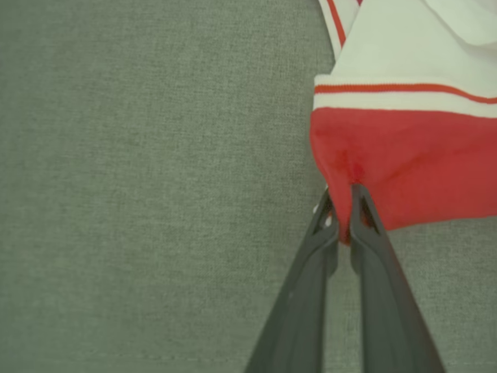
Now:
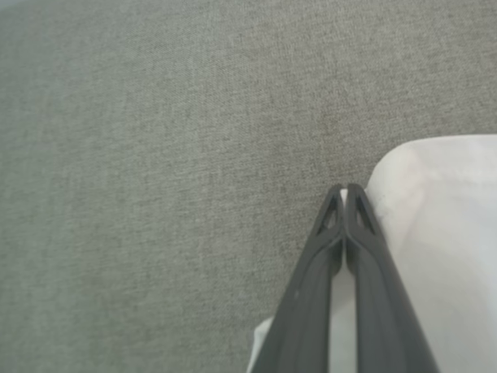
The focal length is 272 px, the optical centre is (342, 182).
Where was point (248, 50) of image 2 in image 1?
out of view
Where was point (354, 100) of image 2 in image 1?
out of view
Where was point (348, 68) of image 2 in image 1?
out of view
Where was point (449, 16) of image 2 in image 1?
out of view
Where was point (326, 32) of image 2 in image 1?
out of view
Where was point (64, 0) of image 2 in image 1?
out of view
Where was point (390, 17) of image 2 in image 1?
out of view
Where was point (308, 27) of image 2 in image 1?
out of view
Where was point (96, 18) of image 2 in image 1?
out of view
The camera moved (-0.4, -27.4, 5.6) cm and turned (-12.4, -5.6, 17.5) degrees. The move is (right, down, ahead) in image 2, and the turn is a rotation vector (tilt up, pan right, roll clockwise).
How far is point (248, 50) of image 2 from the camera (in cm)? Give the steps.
In image 1: out of view, so can't triangulate
Depth: about 10.0 cm
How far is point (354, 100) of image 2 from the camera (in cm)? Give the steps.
In image 1: out of view, so can't triangulate
Depth: about 9.1 cm
